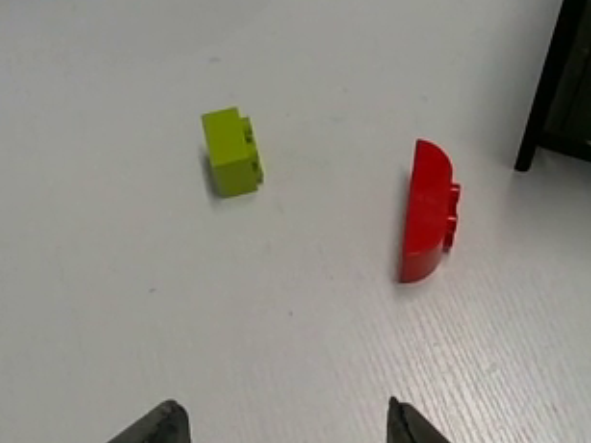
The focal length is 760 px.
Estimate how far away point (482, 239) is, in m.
0.38
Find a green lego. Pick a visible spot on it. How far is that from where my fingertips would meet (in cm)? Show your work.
Where the fingertips would meet: at (286, 420), depth ≈ 14.9 cm
Green lego: at (230, 133), depth ≈ 37.6 cm
Ahead = object depth - fingertip depth = 37.6 - 14.9 = 22.7 cm
Right of the fingertips ≈ -3.8 cm
Down from the fingertips ≈ -11.8 cm
Straight-line distance = √(ahead² + right² + down²) = √(22.7² + (-3.8)² + (-11.8)²) = 25.9 cm
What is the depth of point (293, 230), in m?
0.39
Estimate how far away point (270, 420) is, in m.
0.36
